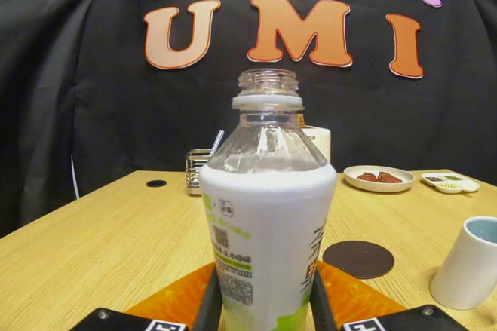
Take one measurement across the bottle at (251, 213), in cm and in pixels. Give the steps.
Physical span ≈ 5.0 cm
Endpoints: (203, 204), (325, 229)
Span in the image = √((325 − 203)² + (229 − 204)²) = 125 px
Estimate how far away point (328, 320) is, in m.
0.079
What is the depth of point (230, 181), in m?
0.085
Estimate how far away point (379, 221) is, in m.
0.364
